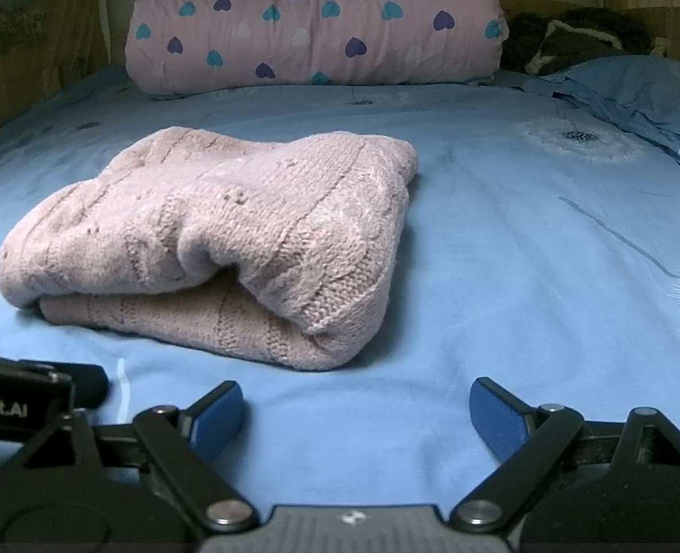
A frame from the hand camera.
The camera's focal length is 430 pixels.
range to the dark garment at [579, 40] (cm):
94.6
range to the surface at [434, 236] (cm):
25.5
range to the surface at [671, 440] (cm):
6.3
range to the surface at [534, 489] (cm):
6.0
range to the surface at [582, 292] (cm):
19.9
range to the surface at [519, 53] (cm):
106.7
